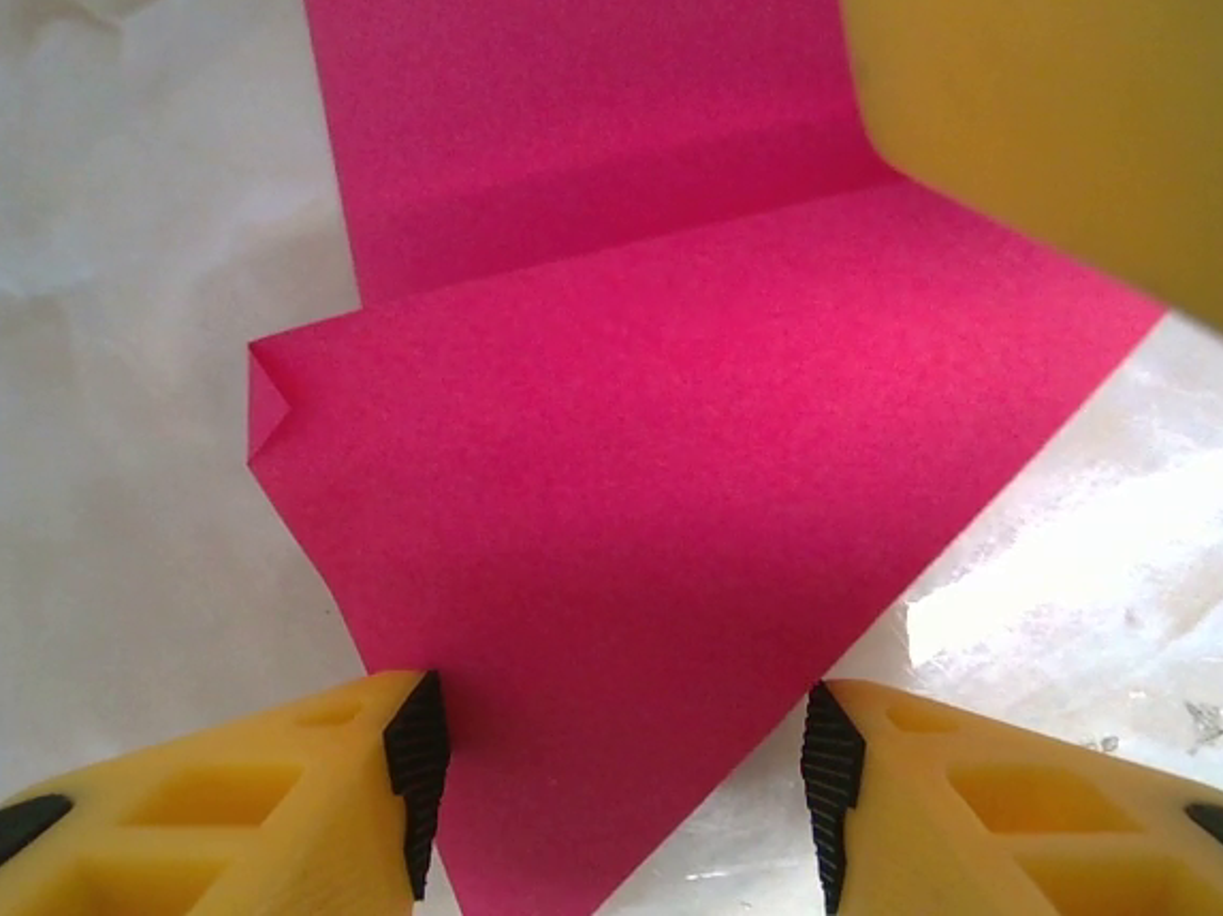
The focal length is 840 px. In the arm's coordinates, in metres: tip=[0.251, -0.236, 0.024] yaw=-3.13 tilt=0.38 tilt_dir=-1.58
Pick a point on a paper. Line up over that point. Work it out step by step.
Paper: pixel (656, 530)
Where the gripper would land: (626, 683)
Error right in the image ≈ 0.004 m
Error up in the image ≈ 0.020 m
Image right, in the arm's axes = (cos(yaw), sin(yaw)) = (cos(-3.13), sin(-3.13)) = (-1.000, -0.012)
Image up, in the arm's axes = (-sin(yaw), cos(yaw)) = (0.012, -1.000)
Move = error right × image right + error up × image up = 0.004 × (-1.000, -0.012) + 0.020 × (0.012, -1.000) = (-0.004, -0.020) m
New position = tip + move = (0.251, -0.236) + (-0.004, -0.020) = (0.247, -0.256) m
Length of the move = √((-0.004)² + (-0.020)²) = 0.02040 m
Already lined up (within 0.02 m)? 0.02040 ≥ 0.02, so no
